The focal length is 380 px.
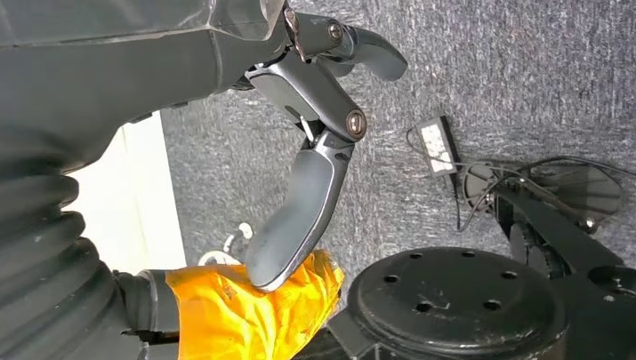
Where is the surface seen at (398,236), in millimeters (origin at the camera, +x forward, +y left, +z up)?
(842, -177, -125)

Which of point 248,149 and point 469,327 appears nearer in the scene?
point 469,327

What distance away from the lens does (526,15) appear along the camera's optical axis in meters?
0.582

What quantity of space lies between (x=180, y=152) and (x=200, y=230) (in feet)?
0.918

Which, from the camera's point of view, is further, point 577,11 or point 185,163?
point 185,163

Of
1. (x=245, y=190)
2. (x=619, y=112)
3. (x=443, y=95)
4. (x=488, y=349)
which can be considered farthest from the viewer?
(x=245, y=190)

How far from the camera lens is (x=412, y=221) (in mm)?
809

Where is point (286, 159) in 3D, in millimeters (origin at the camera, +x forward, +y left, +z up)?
(1022, 81, 55)

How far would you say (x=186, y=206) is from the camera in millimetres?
1384

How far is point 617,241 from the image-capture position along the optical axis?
57.7 cm

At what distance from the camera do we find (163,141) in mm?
1398

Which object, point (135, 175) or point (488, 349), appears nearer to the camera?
point (488, 349)

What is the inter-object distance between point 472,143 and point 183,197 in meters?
1.034

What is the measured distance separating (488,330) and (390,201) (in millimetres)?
666

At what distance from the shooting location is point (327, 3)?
813 mm

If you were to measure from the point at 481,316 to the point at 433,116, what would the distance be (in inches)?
23.34

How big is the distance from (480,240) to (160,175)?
1128mm

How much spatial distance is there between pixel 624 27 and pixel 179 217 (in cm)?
135.8

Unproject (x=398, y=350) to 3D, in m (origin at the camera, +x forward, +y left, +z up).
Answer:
(0.175, -0.037, -0.078)

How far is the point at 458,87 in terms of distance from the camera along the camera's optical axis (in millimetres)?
677

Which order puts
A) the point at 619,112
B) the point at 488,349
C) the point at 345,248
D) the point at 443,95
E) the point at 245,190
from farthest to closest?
the point at 245,190, the point at 345,248, the point at 443,95, the point at 619,112, the point at 488,349

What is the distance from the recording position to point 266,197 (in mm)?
1110

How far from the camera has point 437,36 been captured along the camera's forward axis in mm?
680
